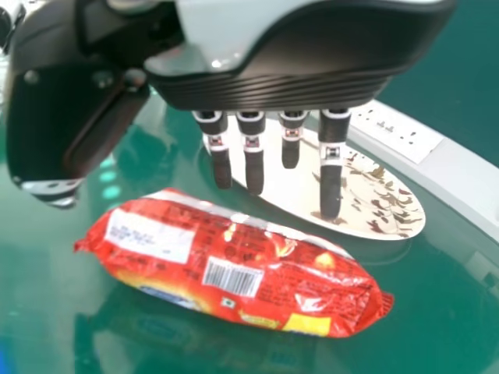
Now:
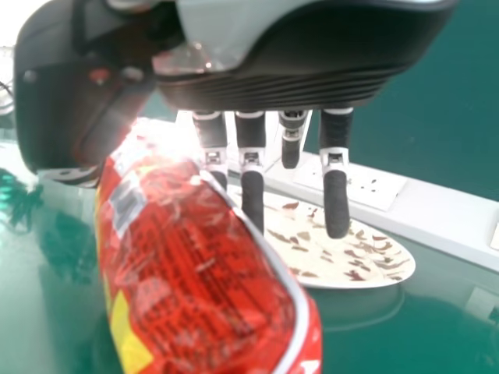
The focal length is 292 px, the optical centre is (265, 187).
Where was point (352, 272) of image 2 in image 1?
[373, 222]
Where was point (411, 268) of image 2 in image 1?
[419, 228]
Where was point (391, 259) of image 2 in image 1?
[407, 214]
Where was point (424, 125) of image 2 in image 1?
[470, 91]
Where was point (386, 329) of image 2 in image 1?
[385, 271]
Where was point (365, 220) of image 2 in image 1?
[399, 170]
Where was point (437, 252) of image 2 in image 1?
[452, 211]
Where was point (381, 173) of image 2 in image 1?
[421, 127]
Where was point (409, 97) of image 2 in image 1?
[461, 61]
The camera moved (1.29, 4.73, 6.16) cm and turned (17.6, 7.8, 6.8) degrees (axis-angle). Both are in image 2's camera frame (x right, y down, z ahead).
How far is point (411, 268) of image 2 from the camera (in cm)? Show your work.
In image 1: (419, 228)
Lens distortion: too large to triangulate
Estimated depth ≈ 23.0 cm
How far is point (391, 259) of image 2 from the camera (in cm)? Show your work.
In image 1: (407, 214)
Lens distortion: too large to triangulate
Estimated depth ≈ 27.6 cm
